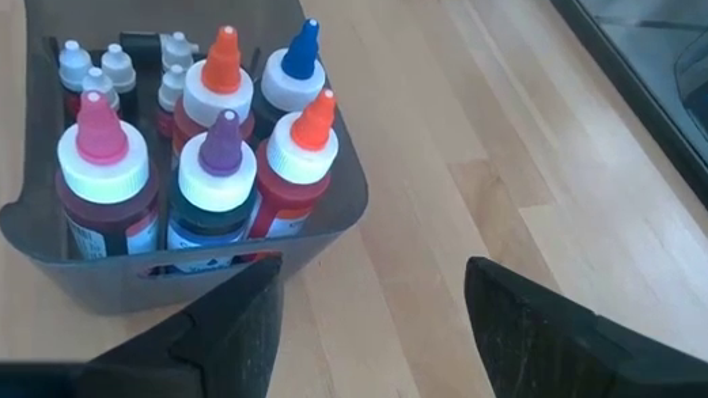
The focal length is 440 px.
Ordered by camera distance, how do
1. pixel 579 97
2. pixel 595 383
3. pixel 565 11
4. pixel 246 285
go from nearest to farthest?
pixel 595 383 → pixel 246 285 → pixel 579 97 → pixel 565 11

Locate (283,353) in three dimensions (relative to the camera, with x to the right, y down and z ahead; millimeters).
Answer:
(-37, 81, 230)

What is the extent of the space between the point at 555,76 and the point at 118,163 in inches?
18.72

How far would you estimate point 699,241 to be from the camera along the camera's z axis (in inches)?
16.55

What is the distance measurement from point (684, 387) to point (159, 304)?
0.683ft

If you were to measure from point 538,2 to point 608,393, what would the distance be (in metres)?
0.632

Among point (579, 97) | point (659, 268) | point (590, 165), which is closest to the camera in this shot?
point (659, 268)

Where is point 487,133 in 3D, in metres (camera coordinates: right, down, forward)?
(0.115, -0.057, 0.396)

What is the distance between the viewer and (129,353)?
2.39 inches

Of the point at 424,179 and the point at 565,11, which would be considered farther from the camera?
the point at 565,11

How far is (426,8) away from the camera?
0.474 meters

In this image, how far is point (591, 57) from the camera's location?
554mm

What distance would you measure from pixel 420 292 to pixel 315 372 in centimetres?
8.6

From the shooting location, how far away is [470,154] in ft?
1.220

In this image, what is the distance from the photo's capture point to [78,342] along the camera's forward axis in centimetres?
19.7

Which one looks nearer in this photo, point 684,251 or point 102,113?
point 102,113

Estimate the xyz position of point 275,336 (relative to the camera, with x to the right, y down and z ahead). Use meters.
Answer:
(-0.018, 0.030, 0.097)

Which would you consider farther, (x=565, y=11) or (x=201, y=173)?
(x=565, y=11)

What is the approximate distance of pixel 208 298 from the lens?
81 millimetres

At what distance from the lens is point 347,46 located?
39.1cm

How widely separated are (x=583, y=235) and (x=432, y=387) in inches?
7.80

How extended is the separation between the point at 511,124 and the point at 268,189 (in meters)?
0.313

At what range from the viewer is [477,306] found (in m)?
0.099
